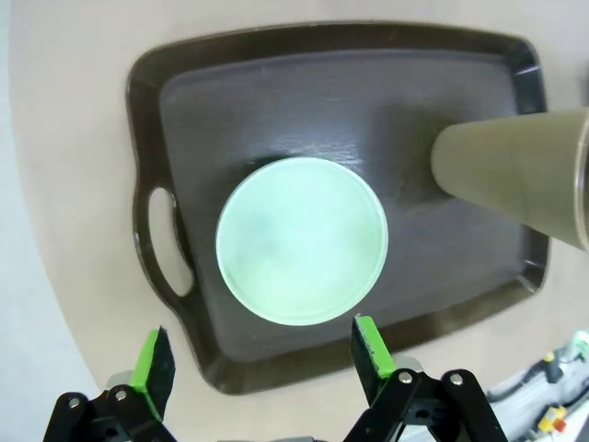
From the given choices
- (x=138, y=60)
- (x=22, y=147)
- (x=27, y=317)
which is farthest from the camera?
(x=27, y=317)

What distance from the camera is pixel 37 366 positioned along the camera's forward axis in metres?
0.266

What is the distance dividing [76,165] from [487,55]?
1.274 feet

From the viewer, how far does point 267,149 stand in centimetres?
24.7

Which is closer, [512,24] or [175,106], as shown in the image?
[175,106]

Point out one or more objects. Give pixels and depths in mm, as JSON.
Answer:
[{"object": "green bowl", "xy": [301, 239], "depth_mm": 262}]

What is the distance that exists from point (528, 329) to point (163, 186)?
1.554ft

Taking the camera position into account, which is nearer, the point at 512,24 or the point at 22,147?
the point at 22,147

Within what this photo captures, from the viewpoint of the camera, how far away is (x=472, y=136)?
21.6cm

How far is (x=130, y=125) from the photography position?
21.1 centimetres

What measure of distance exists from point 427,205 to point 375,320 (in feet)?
0.383

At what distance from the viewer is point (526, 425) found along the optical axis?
0.678 metres

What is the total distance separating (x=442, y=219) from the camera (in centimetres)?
28.7

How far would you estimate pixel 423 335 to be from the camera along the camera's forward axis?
293 mm

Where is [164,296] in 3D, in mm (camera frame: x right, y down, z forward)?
(-91, 50, 232)

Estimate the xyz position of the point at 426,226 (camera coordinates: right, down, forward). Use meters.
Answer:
(0.126, -0.001, 0.286)

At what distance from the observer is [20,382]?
26.8 cm

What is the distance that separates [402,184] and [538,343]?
0.359m
